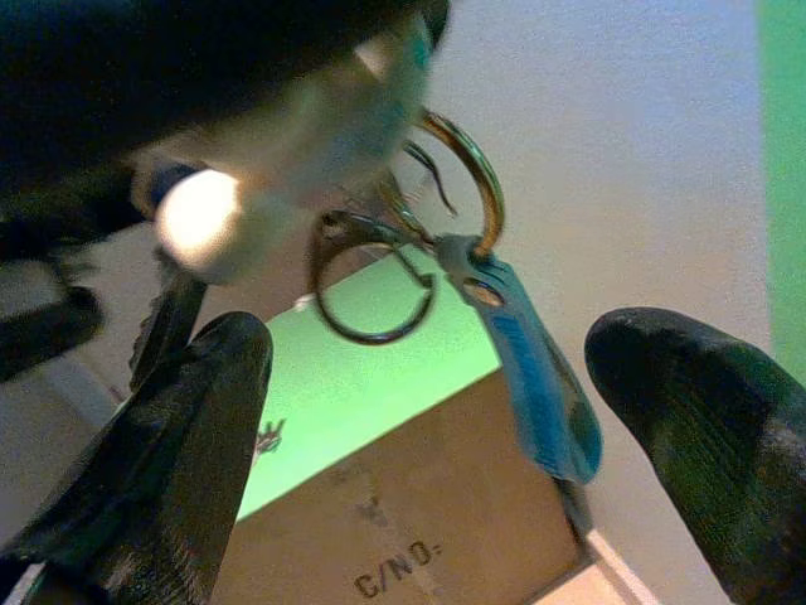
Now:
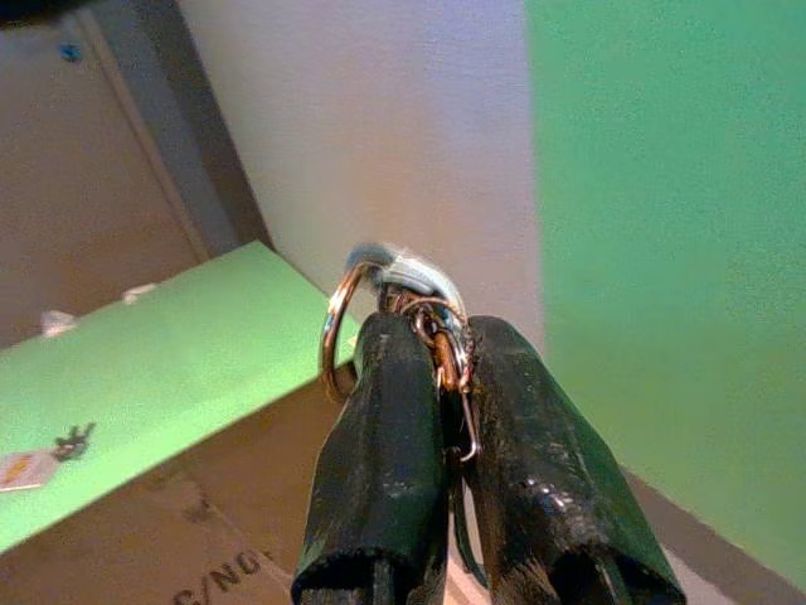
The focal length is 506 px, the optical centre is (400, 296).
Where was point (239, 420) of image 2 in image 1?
[411, 419]
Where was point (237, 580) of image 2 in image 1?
[411, 569]
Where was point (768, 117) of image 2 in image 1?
out of view
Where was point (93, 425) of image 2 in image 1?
[283, 421]
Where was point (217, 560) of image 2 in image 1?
[389, 551]
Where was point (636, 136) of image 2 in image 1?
out of view
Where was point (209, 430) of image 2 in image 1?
[385, 428]
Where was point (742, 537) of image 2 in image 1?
out of view
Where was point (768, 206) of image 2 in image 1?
out of view
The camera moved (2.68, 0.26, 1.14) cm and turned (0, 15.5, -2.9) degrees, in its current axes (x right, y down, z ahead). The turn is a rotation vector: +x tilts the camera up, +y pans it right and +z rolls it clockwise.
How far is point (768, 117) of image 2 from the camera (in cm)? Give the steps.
In image 1: out of view, so can't triangulate
Depth ≈ 13.3 cm
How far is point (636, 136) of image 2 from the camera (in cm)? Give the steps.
In image 1: out of view, so can't triangulate
Depth ≈ 16.9 cm
